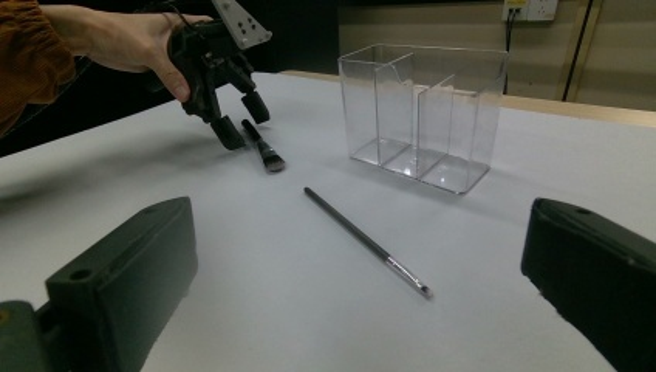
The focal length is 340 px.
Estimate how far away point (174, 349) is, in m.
0.189
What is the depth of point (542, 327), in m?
0.172
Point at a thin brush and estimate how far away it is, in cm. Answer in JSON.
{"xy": [274, 163], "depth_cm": 34.1}
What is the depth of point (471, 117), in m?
0.236
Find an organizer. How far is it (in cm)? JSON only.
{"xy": [423, 92], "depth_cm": 24.9}
